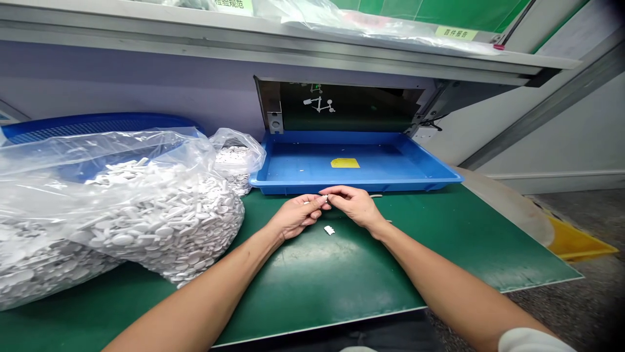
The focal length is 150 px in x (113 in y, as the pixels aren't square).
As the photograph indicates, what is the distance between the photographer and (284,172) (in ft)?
1.569

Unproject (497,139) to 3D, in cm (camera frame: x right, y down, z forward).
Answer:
(96.0, -25.9, 83.1)

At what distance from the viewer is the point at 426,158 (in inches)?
21.11

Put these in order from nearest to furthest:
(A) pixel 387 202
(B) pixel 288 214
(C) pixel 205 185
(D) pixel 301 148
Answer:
(C) pixel 205 185 → (B) pixel 288 214 → (A) pixel 387 202 → (D) pixel 301 148

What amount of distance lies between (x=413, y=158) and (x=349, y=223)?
449 millimetres

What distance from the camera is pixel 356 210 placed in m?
0.283

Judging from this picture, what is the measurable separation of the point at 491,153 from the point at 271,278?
136.1 centimetres

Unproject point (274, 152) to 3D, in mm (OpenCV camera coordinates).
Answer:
(-161, -113, 564)

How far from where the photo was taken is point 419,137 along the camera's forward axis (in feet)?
2.042

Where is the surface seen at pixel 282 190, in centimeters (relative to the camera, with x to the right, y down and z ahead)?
(-8.9, 4.8, 37.9)

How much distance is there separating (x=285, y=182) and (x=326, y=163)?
22.6 centimetres

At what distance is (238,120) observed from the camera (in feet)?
1.666

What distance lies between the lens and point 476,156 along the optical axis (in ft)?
3.083

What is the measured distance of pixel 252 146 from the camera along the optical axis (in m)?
0.347

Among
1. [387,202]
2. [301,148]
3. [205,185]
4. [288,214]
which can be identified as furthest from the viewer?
[301,148]

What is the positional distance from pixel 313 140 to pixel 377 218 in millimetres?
490

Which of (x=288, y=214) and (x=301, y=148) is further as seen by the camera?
(x=301, y=148)

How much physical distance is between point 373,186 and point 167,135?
43.9 cm

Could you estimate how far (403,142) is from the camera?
0.656 m

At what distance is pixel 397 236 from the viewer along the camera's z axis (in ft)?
0.883

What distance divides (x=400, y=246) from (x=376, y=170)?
12.93 inches

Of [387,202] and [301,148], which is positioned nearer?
[387,202]
